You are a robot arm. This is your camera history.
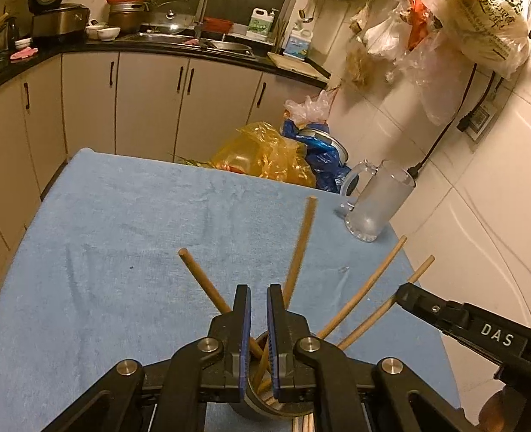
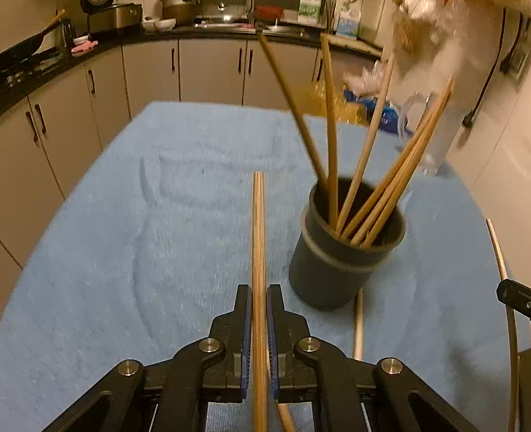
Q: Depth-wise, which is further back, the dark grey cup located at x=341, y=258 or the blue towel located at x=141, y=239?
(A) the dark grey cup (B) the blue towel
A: (B) the blue towel
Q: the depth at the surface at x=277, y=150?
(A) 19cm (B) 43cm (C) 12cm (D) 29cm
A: (B) 43cm
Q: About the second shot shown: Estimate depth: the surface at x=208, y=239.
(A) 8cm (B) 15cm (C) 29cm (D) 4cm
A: (C) 29cm
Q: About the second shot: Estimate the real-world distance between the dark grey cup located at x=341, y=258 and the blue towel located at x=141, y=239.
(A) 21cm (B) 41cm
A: (A) 21cm
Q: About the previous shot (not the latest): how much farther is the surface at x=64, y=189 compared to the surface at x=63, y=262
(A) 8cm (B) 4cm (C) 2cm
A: (A) 8cm
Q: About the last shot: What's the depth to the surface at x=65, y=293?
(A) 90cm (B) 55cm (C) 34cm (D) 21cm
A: (D) 21cm
